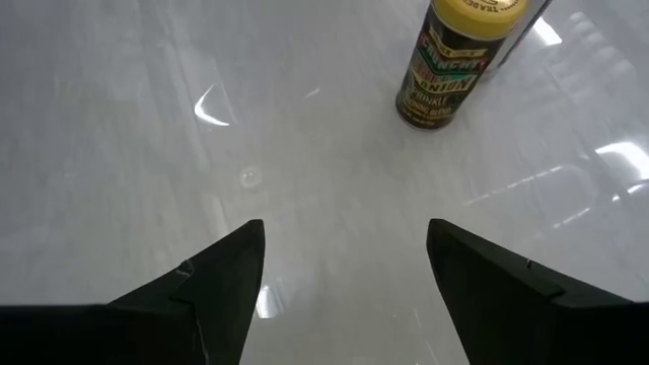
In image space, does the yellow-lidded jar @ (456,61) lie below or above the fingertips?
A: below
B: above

B: above

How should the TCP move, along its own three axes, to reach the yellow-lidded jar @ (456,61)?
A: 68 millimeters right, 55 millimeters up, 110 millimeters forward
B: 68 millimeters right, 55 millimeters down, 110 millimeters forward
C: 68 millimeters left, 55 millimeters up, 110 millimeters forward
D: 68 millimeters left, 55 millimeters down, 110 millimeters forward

A: 68 millimeters right, 55 millimeters up, 110 millimeters forward

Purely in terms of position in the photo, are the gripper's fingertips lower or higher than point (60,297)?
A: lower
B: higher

B: higher

